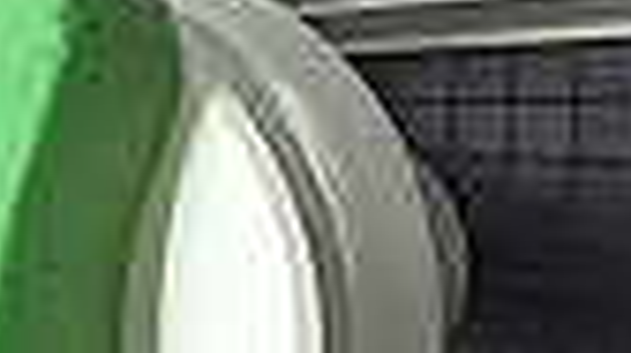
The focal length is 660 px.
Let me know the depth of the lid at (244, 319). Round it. Along the camera's viewing axis, the lid at (244, 319) is 21 cm out.
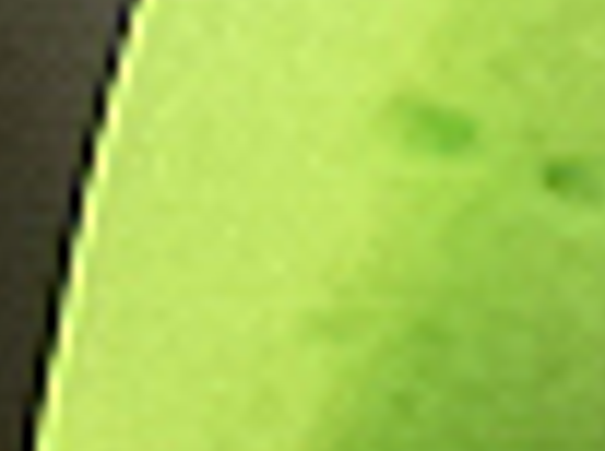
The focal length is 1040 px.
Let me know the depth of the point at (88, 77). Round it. Along the camera's viewing axis, the point at (88, 77) is 22 cm out.
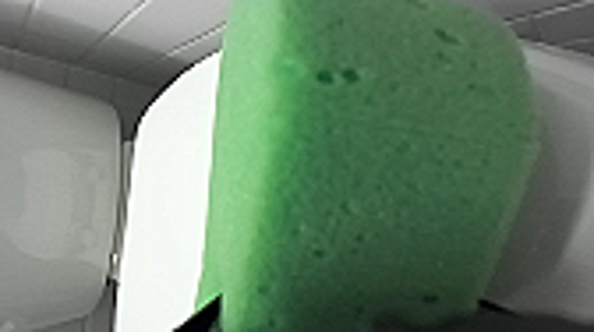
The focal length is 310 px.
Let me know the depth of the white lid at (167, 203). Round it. Along the camera's viewing axis, the white lid at (167, 203) is 27 cm out.
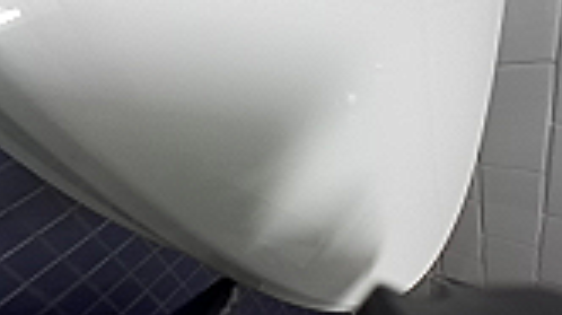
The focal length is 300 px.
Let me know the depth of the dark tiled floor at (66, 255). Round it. Along the camera's viewing axis, the dark tiled floor at (66, 255) is 46 cm out.
